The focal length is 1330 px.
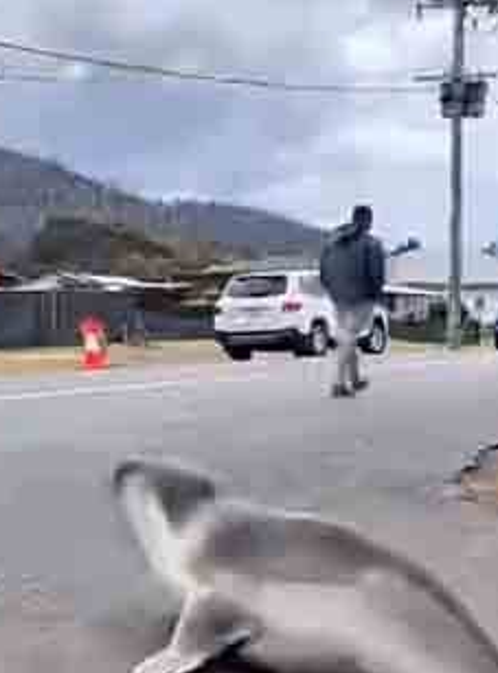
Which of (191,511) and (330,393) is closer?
(191,511)

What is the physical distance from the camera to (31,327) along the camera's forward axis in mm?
33895

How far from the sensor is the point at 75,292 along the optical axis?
117 ft

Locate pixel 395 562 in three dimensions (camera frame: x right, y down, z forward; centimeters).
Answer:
(47, 72, 421)

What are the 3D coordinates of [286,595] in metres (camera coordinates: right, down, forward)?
(0.12, 0.81, 4.13)

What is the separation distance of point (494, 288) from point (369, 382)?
6414cm

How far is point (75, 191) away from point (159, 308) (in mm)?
30076

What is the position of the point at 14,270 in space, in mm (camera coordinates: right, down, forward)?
(-11321, -3149, 65571)

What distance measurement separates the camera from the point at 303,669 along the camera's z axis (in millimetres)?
4034

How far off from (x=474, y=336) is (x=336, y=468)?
36.2 meters

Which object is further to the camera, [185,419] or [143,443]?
[185,419]

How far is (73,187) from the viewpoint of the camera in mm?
73922

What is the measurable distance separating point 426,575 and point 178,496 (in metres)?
0.88

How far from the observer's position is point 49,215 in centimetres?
7024

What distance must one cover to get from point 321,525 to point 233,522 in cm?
29

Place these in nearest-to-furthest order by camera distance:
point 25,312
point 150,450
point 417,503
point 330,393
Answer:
1. point 417,503
2. point 150,450
3. point 330,393
4. point 25,312

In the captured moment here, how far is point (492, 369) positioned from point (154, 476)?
48.0 feet

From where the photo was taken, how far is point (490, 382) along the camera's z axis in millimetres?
15549

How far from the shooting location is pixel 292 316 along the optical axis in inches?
887

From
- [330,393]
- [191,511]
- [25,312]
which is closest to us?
[191,511]

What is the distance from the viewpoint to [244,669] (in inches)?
161

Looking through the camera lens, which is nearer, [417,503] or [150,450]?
[417,503]

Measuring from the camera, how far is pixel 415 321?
53.6 meters
